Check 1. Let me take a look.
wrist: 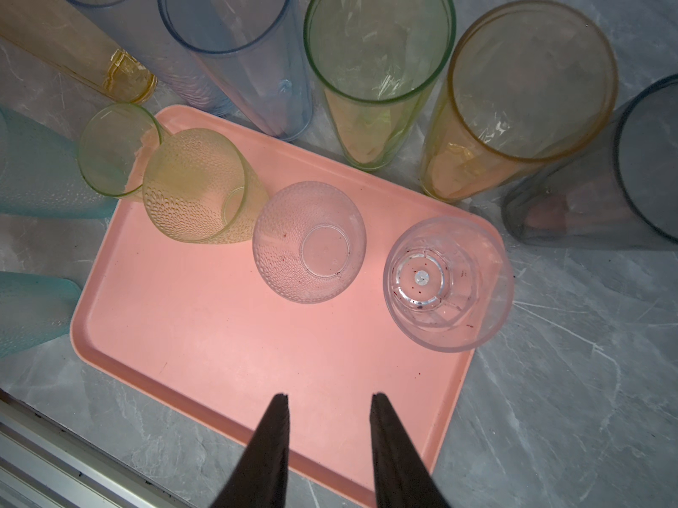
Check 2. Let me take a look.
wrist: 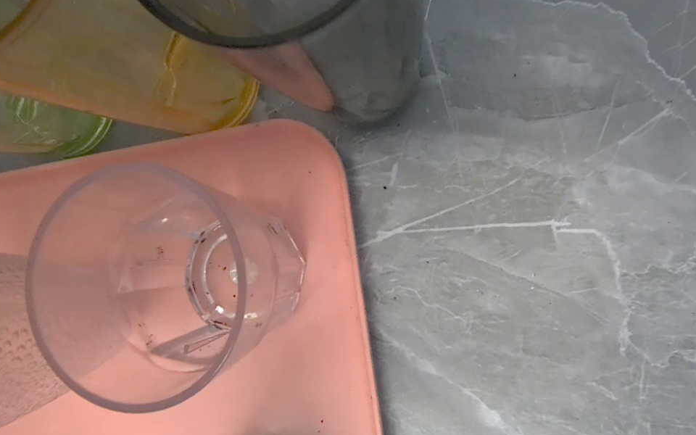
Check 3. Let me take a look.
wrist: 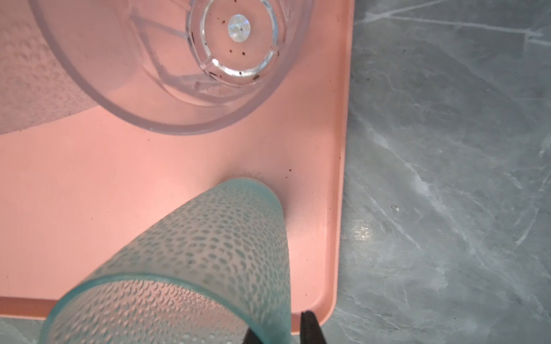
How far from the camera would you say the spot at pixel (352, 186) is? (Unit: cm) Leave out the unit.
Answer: 18.1
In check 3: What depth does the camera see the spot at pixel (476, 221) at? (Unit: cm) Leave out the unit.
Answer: 17.7
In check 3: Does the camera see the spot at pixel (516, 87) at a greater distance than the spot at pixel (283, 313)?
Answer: Yes
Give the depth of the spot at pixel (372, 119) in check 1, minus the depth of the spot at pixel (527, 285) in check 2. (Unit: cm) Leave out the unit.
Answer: -6.9
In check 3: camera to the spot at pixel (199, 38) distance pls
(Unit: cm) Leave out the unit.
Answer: 16.5
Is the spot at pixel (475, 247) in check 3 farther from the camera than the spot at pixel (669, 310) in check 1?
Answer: No
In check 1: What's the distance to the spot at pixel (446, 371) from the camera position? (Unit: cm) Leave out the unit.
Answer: 27.3
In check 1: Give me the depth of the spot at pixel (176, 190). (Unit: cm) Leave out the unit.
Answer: 20.1
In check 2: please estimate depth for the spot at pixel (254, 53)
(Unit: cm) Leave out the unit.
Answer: 13.4
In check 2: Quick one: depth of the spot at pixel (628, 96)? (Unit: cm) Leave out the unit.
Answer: 23.2
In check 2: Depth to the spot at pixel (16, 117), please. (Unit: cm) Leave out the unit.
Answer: 25.1
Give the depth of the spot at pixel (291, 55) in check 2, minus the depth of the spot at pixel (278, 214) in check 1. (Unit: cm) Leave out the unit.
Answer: -5.6
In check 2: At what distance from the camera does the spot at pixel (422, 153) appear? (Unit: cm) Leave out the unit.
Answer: 25.8
